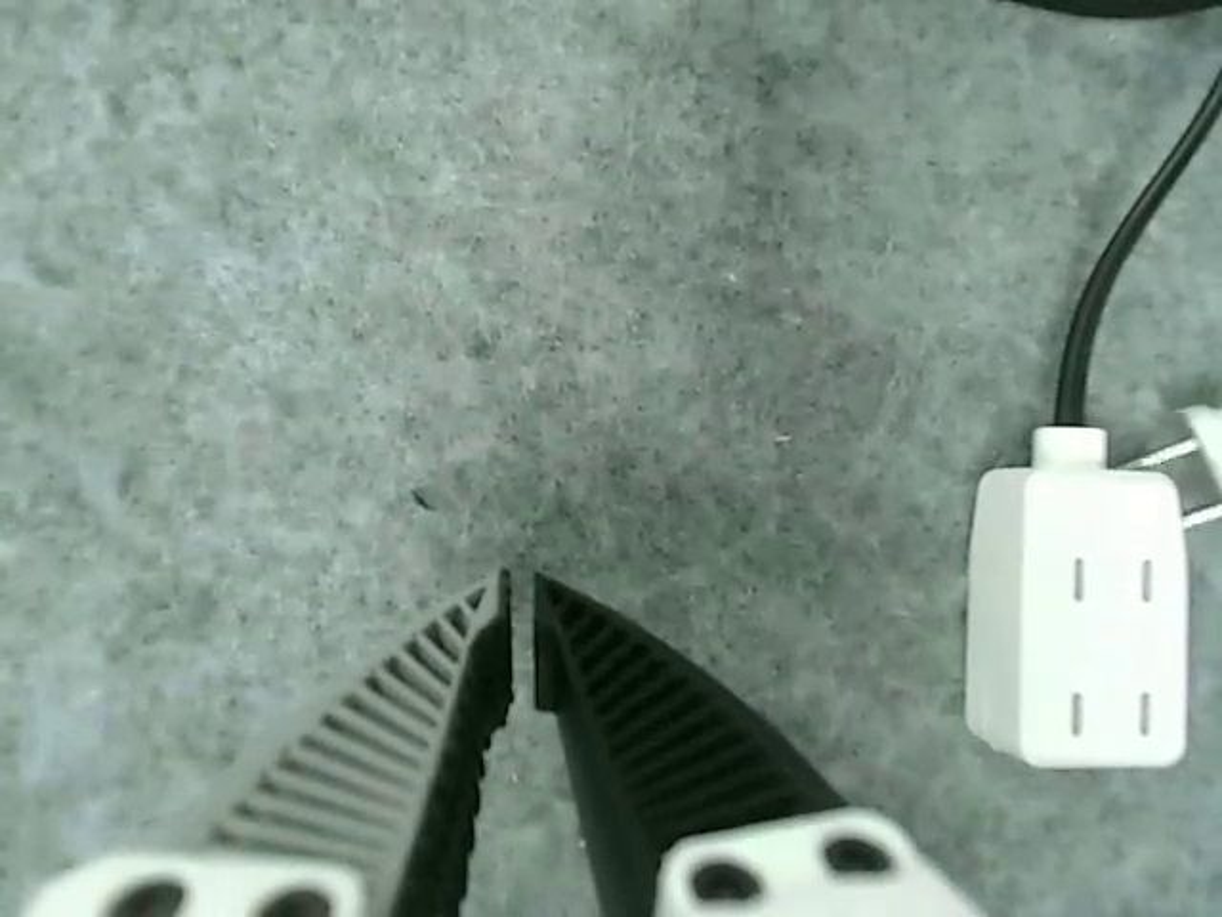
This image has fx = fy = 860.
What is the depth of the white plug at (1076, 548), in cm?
14.5
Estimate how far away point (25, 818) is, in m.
0.134
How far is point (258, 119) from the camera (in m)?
0.142
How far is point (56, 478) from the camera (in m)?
0.136
